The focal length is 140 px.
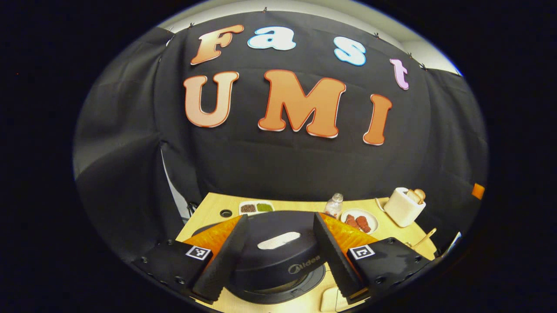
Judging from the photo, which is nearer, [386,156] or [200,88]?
[200,88]

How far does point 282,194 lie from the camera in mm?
716

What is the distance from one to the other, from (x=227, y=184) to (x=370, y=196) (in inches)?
34.89

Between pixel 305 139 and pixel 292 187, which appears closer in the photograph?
pixel 305 139

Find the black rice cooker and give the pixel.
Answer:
[278,256]

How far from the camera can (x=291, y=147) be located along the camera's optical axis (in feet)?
2.020

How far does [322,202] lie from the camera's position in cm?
68.1

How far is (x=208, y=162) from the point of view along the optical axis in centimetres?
67.5

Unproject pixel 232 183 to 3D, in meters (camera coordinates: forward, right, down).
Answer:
(0.702, -0.247, 0.151)

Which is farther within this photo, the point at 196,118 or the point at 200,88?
the point at 196,118

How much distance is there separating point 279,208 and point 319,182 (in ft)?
0.830

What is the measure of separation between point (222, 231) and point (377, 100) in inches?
31.92

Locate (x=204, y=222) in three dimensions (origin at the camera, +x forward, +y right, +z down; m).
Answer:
(0.460, -0.304, 0.300)

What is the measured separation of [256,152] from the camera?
2.053ft

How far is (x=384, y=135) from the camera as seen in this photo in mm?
592

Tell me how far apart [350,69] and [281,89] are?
36.5 centimetres

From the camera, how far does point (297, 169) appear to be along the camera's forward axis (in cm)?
65.8

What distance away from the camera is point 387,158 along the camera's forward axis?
25.19 inches
